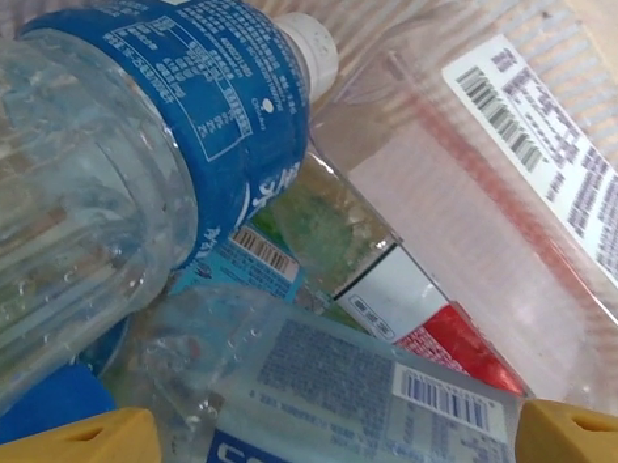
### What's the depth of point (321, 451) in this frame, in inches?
4.6 in

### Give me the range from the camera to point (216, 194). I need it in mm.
114 mm

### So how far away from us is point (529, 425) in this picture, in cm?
8.6 cm

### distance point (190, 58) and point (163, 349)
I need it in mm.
70 mm

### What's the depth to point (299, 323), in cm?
14.8 cm

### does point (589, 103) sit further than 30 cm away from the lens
no

